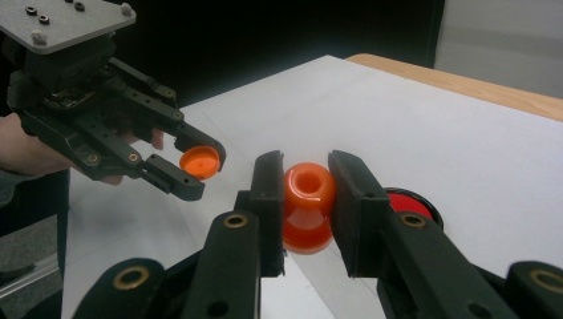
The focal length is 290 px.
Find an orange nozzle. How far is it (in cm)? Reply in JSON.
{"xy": [199, 164], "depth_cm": 19.7}
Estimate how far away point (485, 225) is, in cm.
22.5
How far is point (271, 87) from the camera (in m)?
0.512
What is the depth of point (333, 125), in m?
0.380
